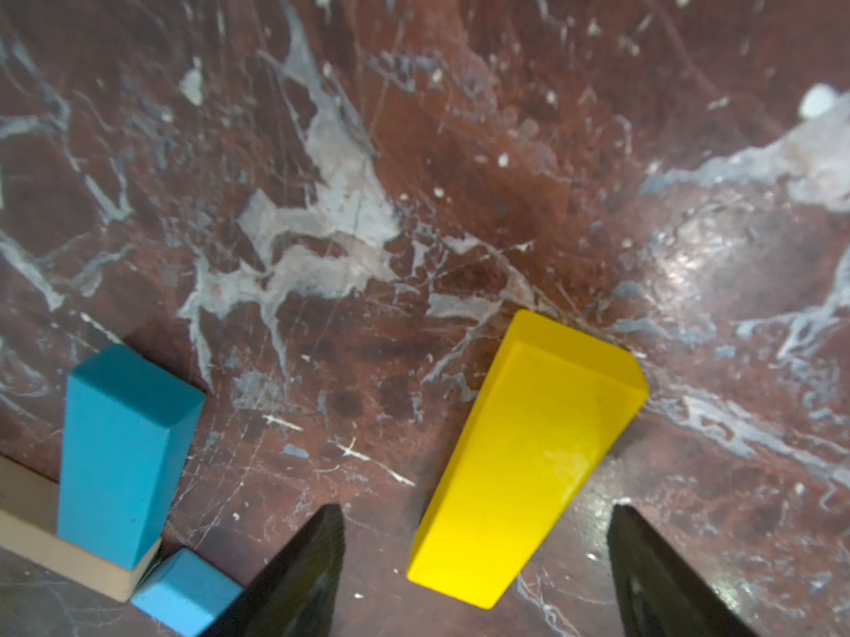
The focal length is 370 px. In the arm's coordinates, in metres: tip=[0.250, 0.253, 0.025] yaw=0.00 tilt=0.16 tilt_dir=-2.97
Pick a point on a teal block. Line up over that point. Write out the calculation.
Teal block: at (133, 412)
Going straight down, the gripper lands at: (479, 506)
Offset right in the image: about -0.096 m
Offset up in the image: about 0.018 m
Image right, in the arm's axes = (cos(yaw), sin(yaw)) = (cos(0.00), sin(0.00)) = (1.000, 0.000)
Image up, in the arm's axes = (-sin(yaw), cos(yaw)) = (0.000, 1.000)
Move = offset right * image right + offset up * image up = -0.096 * (1.000, 0.000) + 0.018 * (0.000, 1.000) = (-0.096, 0.018) m
Goal = tip + move = (0.250, 0.253) + (-0.096, 0.018) = (0.154, 0.271) m
Length of the move = sqrt((-0.096)^2 + 0.018^2) = 0.098 m
Lined up to begin with (within 0.02 m)? 0.098 >= 0.02, so no
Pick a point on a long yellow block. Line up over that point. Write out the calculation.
Long yellow block: at (565, 389)
Going straight down, the gripper lands at: (479, 506)
Offset right in the image: about 0.018 m
Offset up in the image: about 0.038 m
Image right, in the arm's axes = (cos(yaw), sin(yaw)) = (cos(0.00), sin(0.00)) = (1.000, 0.000)
Image up, in the arm's axes = (-sin(yaw), cos(yaw)) = (0.000, 1.000)
Move = offset right * image right + offset up * image up = 0.018 * (1.000, 0.000) + 0.038 * (0.000, 1.000) = (0.018, 0.038) m
Goal = tip + move = (0.250, 0.253) + (0.018, 0.038) = (0.268, 0.291) m
Length of the move = sqrt(0.018^2 + 0.038^2) = 0.042 m
Lined up to begin with (within 0.02 m)? 0.042 >= 0.02, so no
